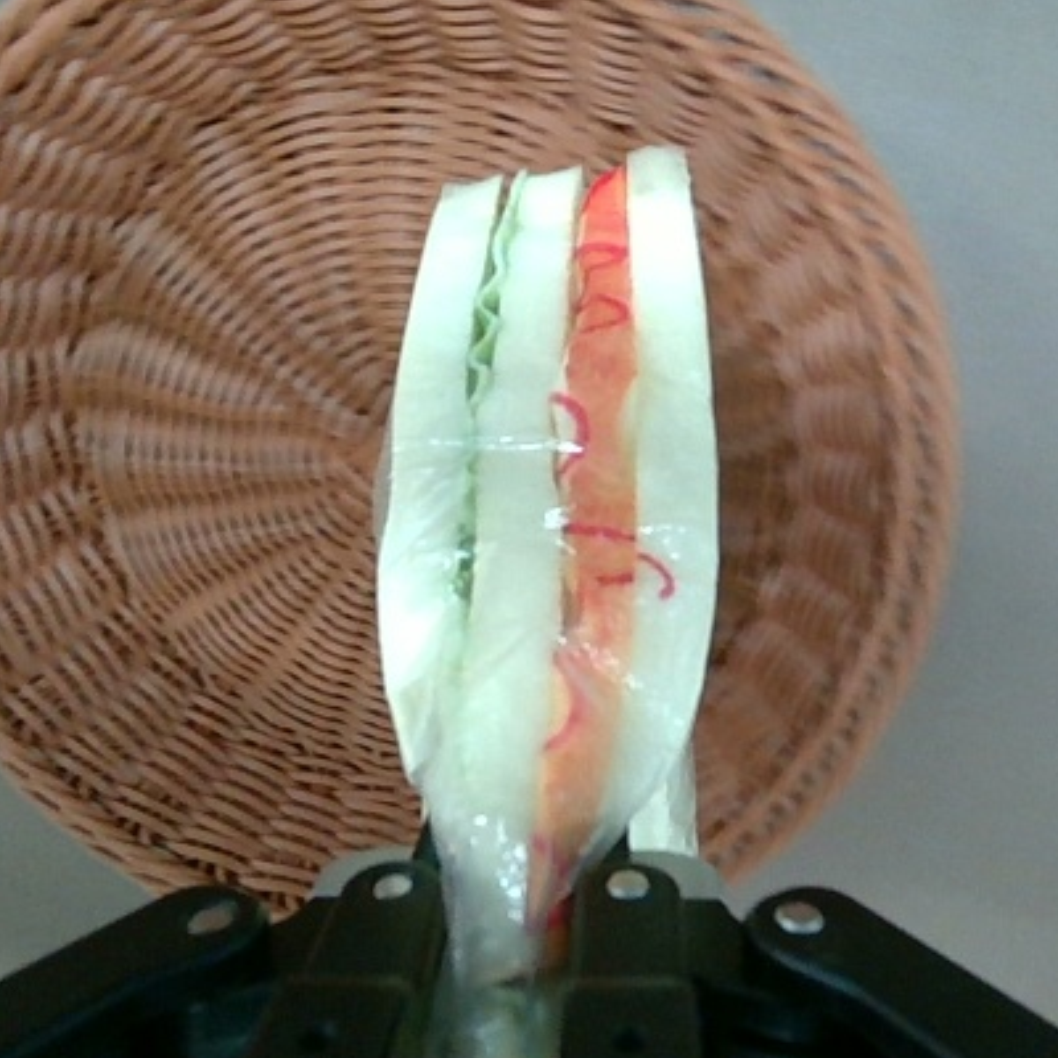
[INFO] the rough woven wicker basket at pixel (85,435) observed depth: 31.4 cm
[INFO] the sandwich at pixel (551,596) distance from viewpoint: 14.4 cm
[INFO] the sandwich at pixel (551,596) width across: 4.9 cm
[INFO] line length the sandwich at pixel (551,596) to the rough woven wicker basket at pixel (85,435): 23.1 cm
